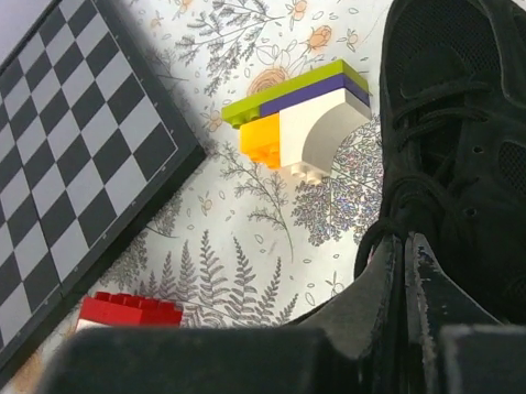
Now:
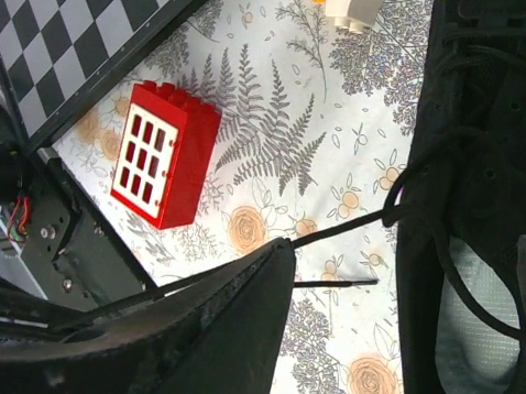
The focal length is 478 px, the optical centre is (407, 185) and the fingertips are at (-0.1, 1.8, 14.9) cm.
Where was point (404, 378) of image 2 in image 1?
out of view
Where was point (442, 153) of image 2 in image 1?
[414, 205]
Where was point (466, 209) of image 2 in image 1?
[454, 252]
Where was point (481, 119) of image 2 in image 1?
[447, 174]
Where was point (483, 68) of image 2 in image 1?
[438, 134]
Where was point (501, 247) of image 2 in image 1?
[509, 281]
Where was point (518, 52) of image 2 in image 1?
[467, 105]
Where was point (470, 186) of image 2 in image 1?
[453, 229]
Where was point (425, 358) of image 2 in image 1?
out of view
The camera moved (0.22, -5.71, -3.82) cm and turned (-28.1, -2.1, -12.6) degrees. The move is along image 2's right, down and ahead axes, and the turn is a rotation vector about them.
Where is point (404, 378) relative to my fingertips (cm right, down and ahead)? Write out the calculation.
Same point in image 1: out of view, so can't triangulate
Depth ≈ 20.9 cm
Right of the camera = (x - centre x) × depth / focal length = (404 - 407) × 20.9 / 478 = -0.1 cm
Down from the camera = (y - centre y) × depth / focal length = (378 - 185) × 20.9 / 478 = 8.4 cm
Offset = (right, down, depth) - fingertips = (-0.1, 8.4, 20.9) - (-0.1, 1.8, 14.9) = (0.0, 6.6, 6.0) cm
Between the fingers? no
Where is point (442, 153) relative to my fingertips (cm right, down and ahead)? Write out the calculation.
Same point in image 1: (414, 205)
Lens distortion: small
Without the rotation = (414, 205) rotated by (28.1, 2.1, 12.6) degrees = (457, -40)
Shift in y = -40 - 153 = -193 px
Pixels from centre = -40 - 185 = -225 px
Depth = (focal length × move down - pixels from centre × move ahead) / shift = (478 × (-5.71) - (-225) × (-3.82)) / (-193) = (-2729.38 - 859.5) / (-193) = -3588.88 / (-193) = 18.6 cm
Right of the camera = (x - centre x) × depth / focal length = (442 - 407) × 18.6 / 478 = 1.4 cm
Down from the camera = (y - centre y) × depth / focal length = (153 - 185) × 18.6 / 478 = -1.2 cm
Offset = (right, down, depth) - fingertips = (1.4, -1.2, 18.6) - (-0.1, 1.8, 14.9) = (1.5, -3.0, 3.7) cm
Between the fingers? no
